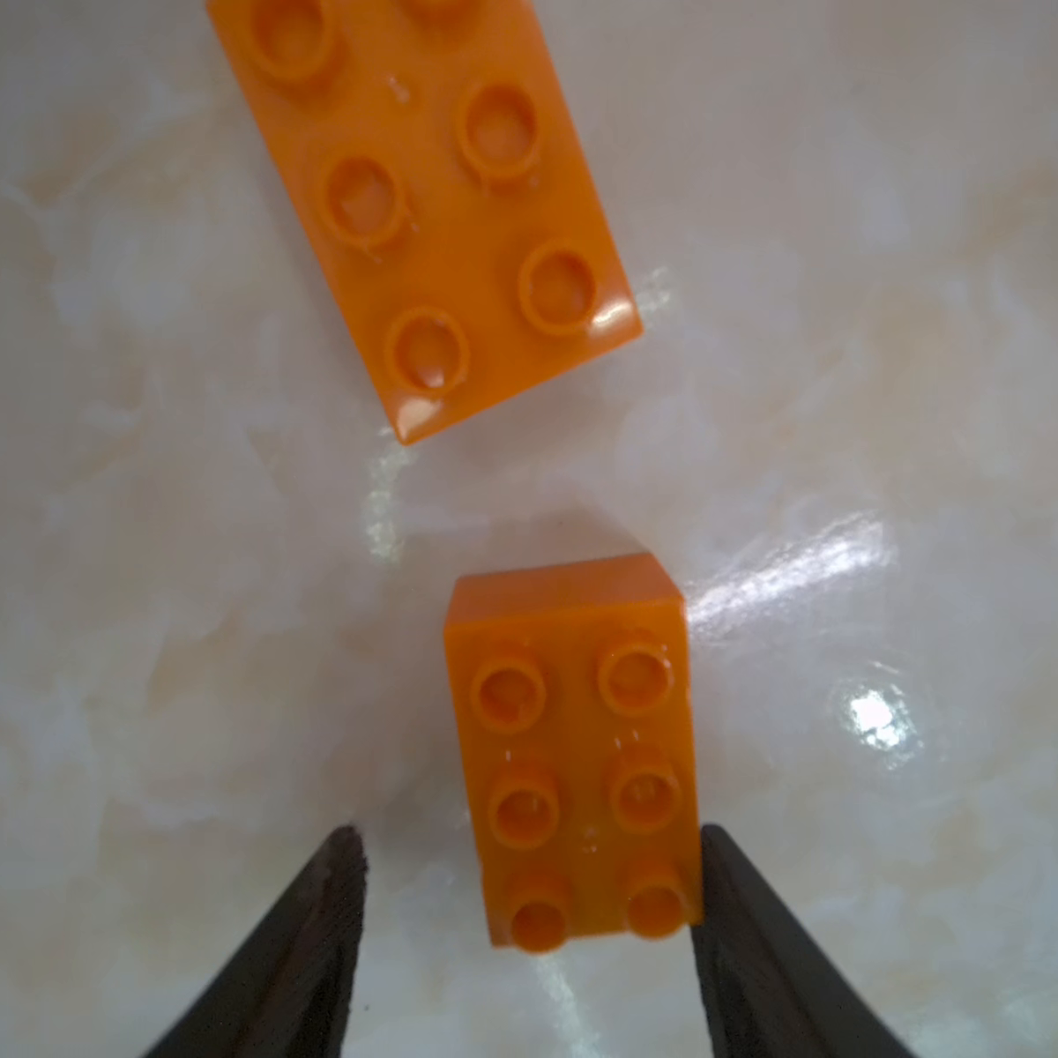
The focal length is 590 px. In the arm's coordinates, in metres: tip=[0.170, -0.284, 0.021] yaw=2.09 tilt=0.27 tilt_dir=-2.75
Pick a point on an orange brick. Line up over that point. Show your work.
Orange brick: pixel (578, 753)
Going straight down, the gripper lands at: (534, 853)
Error right in the image: about 0.005 m
Error up in the image: about 0.026 m
Image right, in the arm's axes = (cos(yaw), sin(yaw)) = (cos(2.09), sin(2.09)) = (-0.496, 0.868)
Image up, in the arm's axes = (-sin(yaw), cos(yaw)) = (-0.868, -0.496)
Move = error right * image right + error up * image up = 0.005 * (-0.496, 0.868) + 0.026 * (-0.868, -0.496) = (-0.025, -0.009) m
Target = tip + move = (0.170, -0.284) + (-0.025, -0.009) = (0.145, -0.293) m
Length of the move = sqrt((-0.025)^2 + (-0.009)^2) = 0.027 m
Lined up before the move (within 0.02 m)? 0.027 >= 0.02, so no
